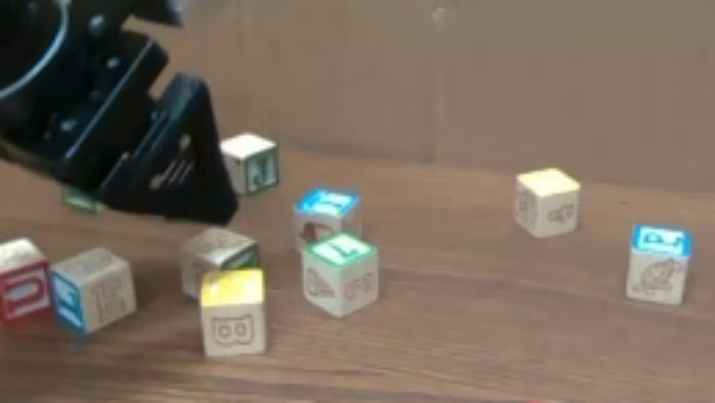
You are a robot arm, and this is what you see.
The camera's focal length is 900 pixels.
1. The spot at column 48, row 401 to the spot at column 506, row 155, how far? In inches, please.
~13.9 inches
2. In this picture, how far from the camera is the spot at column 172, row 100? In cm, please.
38.5 centimeters.
